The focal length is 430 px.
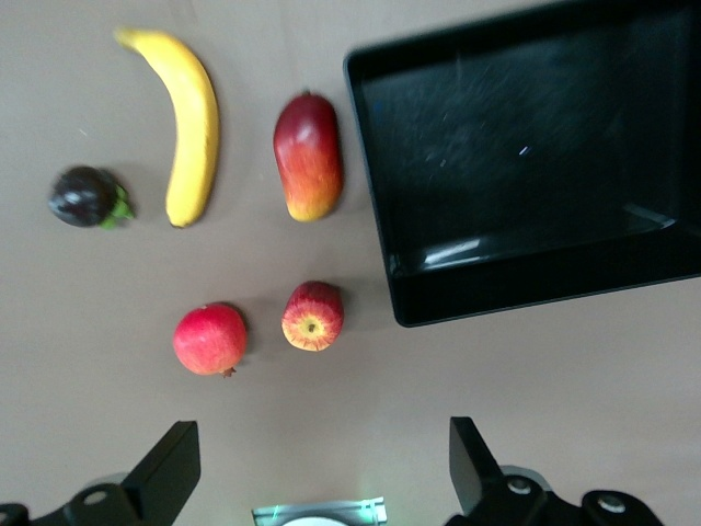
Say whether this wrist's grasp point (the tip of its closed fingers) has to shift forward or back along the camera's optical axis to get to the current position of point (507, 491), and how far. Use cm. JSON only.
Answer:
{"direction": "back", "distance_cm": 6.2}

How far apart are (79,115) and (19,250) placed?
7.17 inches

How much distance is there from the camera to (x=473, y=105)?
1.362 ft

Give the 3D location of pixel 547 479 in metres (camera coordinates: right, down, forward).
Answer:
(0.267, 0.293, 0.582)

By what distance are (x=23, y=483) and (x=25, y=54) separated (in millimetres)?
590

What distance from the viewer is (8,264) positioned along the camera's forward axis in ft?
1.627

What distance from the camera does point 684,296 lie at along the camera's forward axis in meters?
0.480

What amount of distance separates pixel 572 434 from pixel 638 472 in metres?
0.117

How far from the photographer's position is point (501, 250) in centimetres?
46.7

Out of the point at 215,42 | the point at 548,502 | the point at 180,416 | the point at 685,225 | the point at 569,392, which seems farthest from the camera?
the point at 180,416

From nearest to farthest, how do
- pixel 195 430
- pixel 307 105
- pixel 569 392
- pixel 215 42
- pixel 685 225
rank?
pixel 195 430, pixel 307 105, pixel 215 42, pixel 685 225, pixel 569 392

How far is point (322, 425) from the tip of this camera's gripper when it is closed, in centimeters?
42.7

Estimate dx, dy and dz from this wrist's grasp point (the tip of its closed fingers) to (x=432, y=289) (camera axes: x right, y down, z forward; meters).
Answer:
(0.092, -0.039, 0.279)

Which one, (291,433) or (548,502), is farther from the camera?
(291,433)

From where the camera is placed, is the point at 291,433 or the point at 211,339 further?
the point at 291,433

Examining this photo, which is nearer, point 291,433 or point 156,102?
point 156,102

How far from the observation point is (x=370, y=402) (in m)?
0.548

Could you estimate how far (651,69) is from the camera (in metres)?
0.397

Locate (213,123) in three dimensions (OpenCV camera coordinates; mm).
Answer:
(-137, -140, 410)

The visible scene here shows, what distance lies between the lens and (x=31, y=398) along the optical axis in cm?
56.5

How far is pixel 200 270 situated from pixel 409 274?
0.239 metres

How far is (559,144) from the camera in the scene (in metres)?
0.424

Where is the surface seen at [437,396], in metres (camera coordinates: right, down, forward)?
(0.106, 0.163, 0.540)

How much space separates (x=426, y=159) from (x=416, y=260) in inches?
4.34

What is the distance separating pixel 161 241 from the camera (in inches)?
18.87

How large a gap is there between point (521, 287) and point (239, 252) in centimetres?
30.2

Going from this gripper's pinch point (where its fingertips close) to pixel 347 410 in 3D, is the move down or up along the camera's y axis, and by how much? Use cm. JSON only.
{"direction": "down", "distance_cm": 12.4}
